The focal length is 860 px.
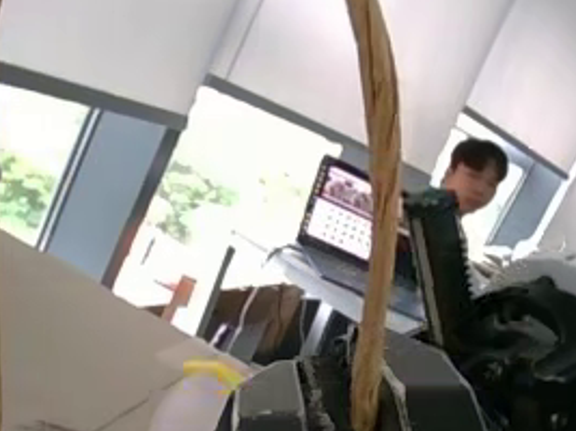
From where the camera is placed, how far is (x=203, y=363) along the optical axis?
675 mm

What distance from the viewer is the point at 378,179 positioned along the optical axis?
8.4 centimetres

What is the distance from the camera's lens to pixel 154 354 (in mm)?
661

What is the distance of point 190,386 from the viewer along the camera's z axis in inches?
23.45

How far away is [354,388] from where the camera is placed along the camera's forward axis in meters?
0.076

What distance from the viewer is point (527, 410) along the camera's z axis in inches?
8.25

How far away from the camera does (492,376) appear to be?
0.724 ft

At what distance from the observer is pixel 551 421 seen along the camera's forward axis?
20.8 centimetres
